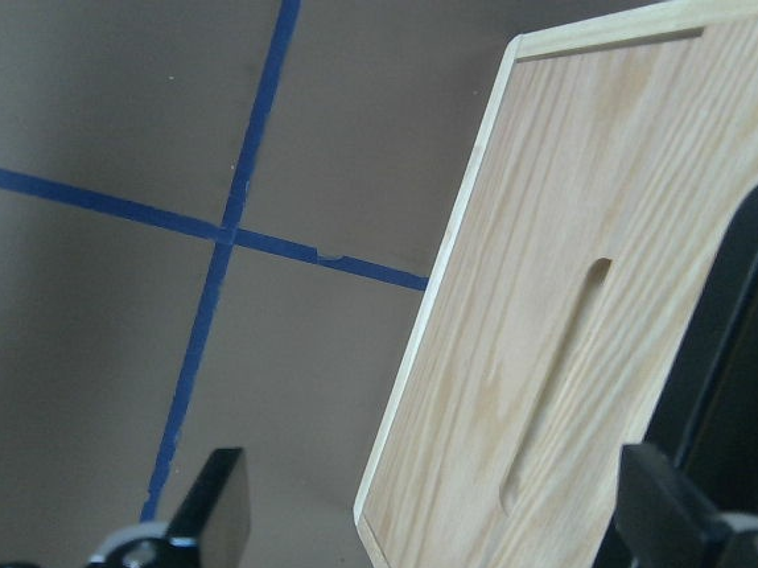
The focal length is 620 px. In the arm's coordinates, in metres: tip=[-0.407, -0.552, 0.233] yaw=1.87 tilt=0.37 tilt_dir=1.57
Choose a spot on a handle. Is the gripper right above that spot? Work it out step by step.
Handle: at (733, 396)
Going straight down, the gripper lands at: (277, 269)
Gap right in the picture ≈ 0.070 m
Gap up in the picture ≈ 0.018 m, after correcting for the viewing angle (in raw pixels, the point is below the landing spot)
Picture right, in the arm's axes = (cos(yaw), sin(yaw)) = (cos(1.87), sin(1.87)) = (-0.295, 0.956)
Picture up, in the arm's axes = (-sin(yaw), cos(yaw)) = (-0.956, -0.295)
Move = gap right * picture right + gap up * picture up = 0.070 * (-0.295, 0.956) + 0.018 * (-0.956, -0.295) = (-0.038, 0.062) m
New position = tip + move = (-0.407, -0.552) + (-0.038, 0.062) = (-0.445, -0.490) m
Length of the move = sqrt((-0.038)^2 + 0.062^2) = 0.073 m
Lined up (within 0.02 m)? 0.073 >= 0.02, so no
